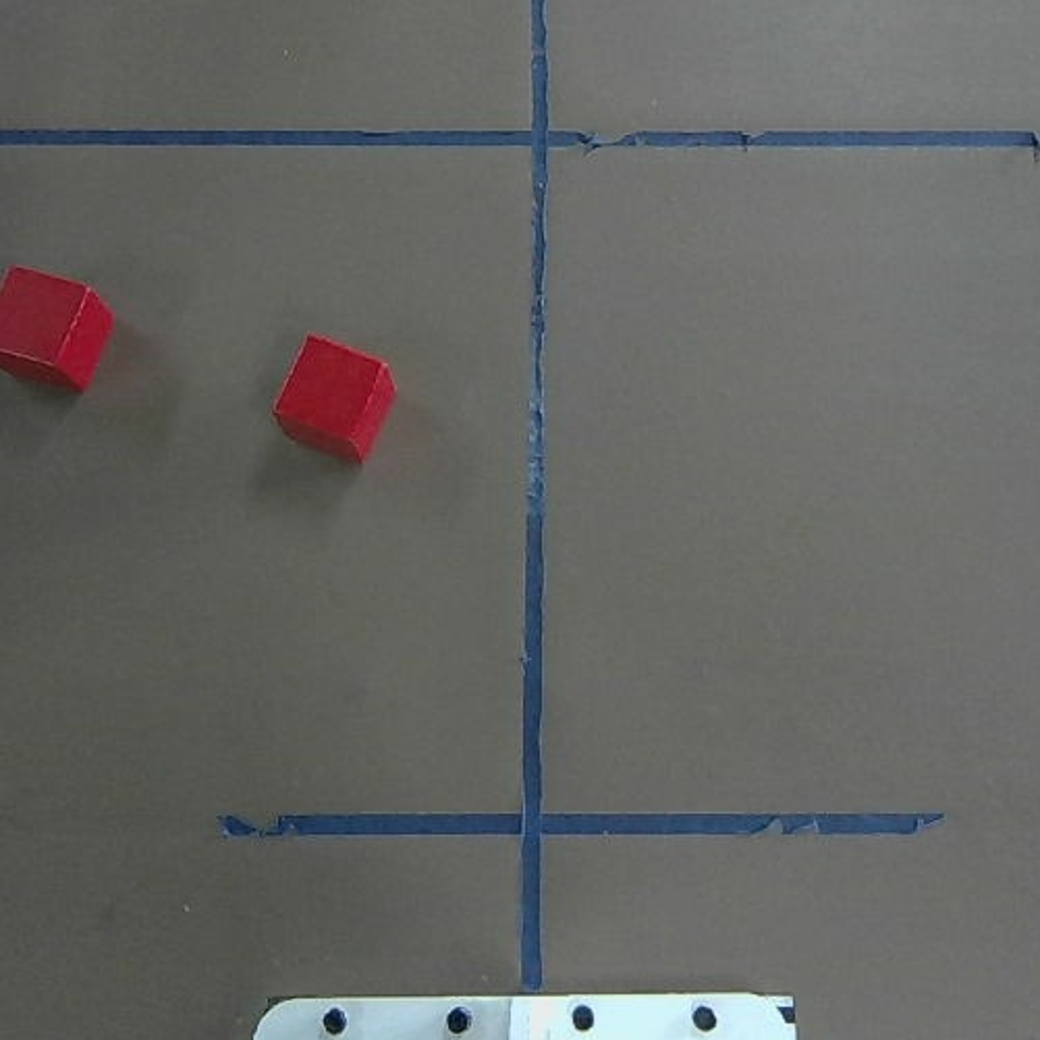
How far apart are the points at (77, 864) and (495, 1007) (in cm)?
22.7
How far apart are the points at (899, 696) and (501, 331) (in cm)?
30.2
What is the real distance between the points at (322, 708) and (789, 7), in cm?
51.6
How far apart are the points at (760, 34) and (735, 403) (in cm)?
24.8
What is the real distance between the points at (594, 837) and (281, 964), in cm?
17.0
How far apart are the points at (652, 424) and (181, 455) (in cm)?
26.9
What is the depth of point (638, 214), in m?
0.884
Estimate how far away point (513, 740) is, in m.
0.773
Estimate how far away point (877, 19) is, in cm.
93.6
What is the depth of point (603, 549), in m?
0.812
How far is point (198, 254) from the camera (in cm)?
87.2
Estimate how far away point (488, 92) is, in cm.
90.9
